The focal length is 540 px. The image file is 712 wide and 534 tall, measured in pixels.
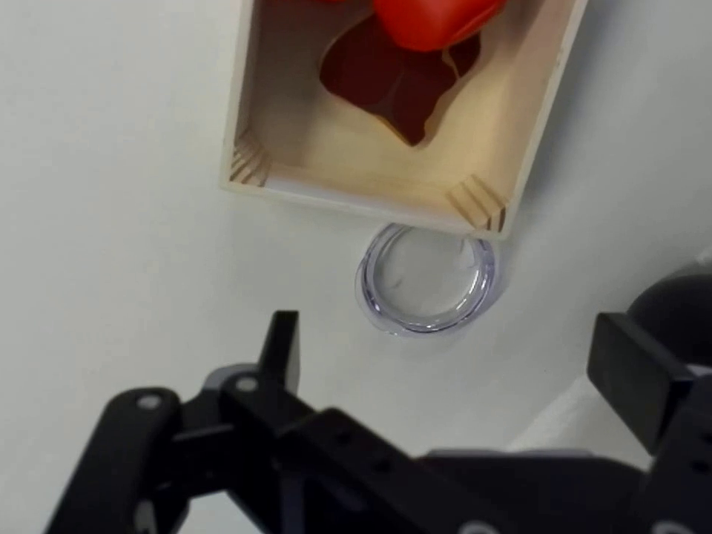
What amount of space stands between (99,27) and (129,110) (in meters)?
0.039

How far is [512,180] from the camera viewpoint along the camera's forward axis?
0.854 feet

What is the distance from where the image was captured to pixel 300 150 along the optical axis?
11.30 inches

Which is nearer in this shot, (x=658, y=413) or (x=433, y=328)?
(x=658, y=413)

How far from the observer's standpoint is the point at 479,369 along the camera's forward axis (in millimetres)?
350

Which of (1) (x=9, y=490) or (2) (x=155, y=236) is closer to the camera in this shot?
(2) (x=155, y=236)

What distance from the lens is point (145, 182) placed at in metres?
0.288

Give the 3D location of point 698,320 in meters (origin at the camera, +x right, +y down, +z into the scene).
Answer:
(0.176, 0.028, 0.286)

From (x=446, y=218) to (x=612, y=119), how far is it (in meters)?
0.125

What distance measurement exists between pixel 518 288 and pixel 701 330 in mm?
94

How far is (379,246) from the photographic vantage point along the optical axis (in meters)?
0.313

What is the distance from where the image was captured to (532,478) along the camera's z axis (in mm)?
91

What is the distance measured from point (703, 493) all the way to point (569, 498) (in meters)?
0.018

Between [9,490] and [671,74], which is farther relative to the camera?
[9,490]

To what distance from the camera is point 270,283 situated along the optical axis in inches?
12.42

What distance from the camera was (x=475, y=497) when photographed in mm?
76

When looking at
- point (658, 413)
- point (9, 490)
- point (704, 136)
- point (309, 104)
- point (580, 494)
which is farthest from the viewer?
point (9, 490)

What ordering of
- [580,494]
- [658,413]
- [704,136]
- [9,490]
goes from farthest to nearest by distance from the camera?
[9,490], [704,136], [658,413], [580,494]

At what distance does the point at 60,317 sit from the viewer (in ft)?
1.022

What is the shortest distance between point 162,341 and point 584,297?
10.14 inches

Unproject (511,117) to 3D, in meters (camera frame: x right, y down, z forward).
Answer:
(0.079, -0.077, 0.282)

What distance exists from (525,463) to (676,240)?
0.289 metres

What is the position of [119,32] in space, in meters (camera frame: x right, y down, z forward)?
(-0.115, -0.114, 0.260)
